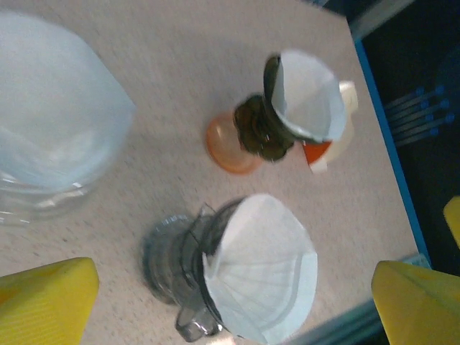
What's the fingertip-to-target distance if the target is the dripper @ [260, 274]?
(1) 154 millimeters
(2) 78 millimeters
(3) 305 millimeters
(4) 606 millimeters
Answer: 1
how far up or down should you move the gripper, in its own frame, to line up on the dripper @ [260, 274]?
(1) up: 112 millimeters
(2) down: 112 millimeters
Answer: 2
